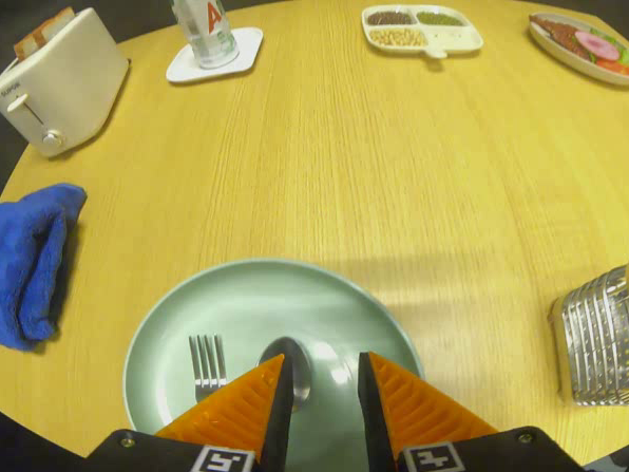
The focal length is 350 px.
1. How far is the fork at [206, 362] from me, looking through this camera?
Roughly 22.2 centimeters
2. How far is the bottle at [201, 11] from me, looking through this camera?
Roughly 32.1 centimeters
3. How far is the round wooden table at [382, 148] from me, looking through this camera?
Roughly 30.9 centimeters
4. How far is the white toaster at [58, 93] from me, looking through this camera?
Roughly 30.4 centimeters
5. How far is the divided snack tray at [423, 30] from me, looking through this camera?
Roughly 40.3 centimeters
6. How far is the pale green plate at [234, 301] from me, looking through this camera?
Roughly 23.8 centimeters
